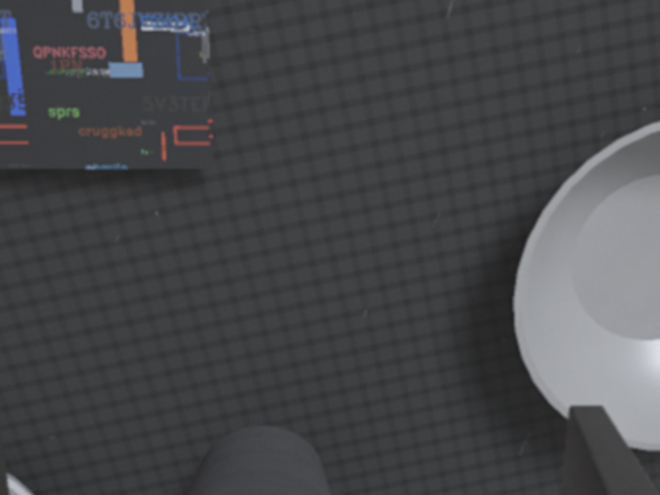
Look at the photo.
Q1. Give me the depth of the spot at pixel x=188, y=259.
1. 61.2 centimetres
2. 33.4 centimetres
A1. 2.

Q2. Would you say the spot at pixel x=654, y=401 sits under 60 centimetres away from the camera?
1. Yes
2. No
A2. 1.

Q3. how far away is the spot at pixel x=333, y=407 from the camera in this shot
1. 66.6 centimetres
2. 228.3 centimetres
3. 35.9 centimetres
4. 123.3 centimetres
A3. 3.

Q4. Tell me which of the spot at pixel x=577, y=24 and the spot at pixel x=457, y=380 is more distant from the lens.
1. the spot at pixel x=577, y=24
2. the spot at pixel x=457, y=380
A4. 2.

Q5. Estimate the camera's range to the spot at pixel x=555, y=78.
1. 31.2 centimetres
2. 51.3 centimetres
3. 84.4 centimetres
4. 138.9 centimetres
A5. 1.

Q6. Depth of the spot at pixel x=468, y=147 from the viewer?
1. 19.4 centimetres
2. 32.1 centimetres
A6. 2.

Q7. Estimate the distance that separates the spot at pixel x=468, y=147 and the spot at pixel x=333, y=407.
1. 12.5 centimetres
2. 6.9 centimetres
3. 22.7 centimetres
A7. 1.

